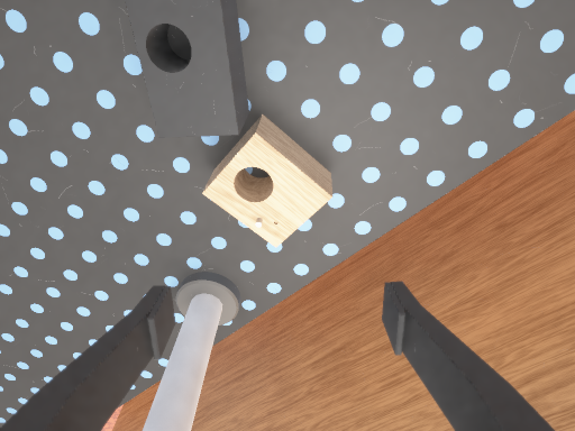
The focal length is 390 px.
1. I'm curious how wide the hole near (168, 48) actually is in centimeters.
3.8 centimeters
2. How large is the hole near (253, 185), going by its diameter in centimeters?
4.1 centimeters
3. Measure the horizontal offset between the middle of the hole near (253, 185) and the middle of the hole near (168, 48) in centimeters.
14.6 centimeters
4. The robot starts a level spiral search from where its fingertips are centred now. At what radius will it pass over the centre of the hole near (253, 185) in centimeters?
9.0 centimeters
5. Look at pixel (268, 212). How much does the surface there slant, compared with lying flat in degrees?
0 degrees
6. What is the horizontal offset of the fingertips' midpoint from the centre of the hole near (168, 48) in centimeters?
12.3 centimeters
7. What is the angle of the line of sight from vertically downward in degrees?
32 degrees
